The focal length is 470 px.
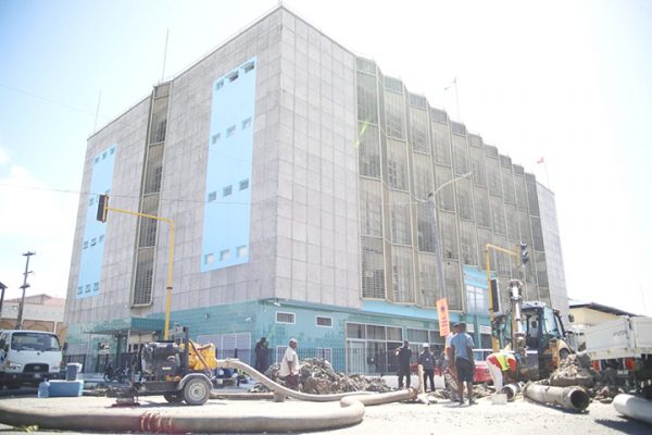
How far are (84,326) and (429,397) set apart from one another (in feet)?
109

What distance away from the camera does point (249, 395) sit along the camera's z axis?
15.5 m

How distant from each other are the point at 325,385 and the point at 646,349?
964 cm

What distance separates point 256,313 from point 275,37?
53.0ft

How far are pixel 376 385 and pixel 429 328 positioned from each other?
17.7m

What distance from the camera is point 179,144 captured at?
111 ft

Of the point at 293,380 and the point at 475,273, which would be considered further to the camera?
the point at 475,273

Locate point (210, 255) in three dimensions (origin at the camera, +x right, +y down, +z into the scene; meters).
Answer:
(-6.91, 2.24, 28.28)

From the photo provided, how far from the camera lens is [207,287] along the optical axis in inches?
1089

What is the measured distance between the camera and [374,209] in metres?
30.7

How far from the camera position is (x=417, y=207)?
34688 mm

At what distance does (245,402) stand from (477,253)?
30.1 meters

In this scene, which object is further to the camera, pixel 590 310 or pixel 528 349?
pixel 590 310

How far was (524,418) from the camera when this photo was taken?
8844 mm

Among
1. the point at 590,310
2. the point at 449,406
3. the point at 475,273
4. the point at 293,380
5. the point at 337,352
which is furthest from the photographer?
the point at 590,310

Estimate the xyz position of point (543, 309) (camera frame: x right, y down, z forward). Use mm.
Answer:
(8427, 3552, 18328)

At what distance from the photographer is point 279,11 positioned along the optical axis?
28.4 metres

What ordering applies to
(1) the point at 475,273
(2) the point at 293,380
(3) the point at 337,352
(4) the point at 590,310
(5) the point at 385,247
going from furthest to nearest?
(4) the point at 590,310 > (1) the point at 475,273 > (5) the point at 385,247 > (3) the point at 337,352 > (2) the point at 293,380

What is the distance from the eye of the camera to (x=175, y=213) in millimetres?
31922

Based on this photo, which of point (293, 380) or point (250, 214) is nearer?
point (293, 380)

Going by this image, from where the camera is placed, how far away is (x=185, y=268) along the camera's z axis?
29.7 meters

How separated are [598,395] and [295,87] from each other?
2205 cm

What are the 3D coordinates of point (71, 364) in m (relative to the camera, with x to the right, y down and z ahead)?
(-8.84, 5.11, 16.44)
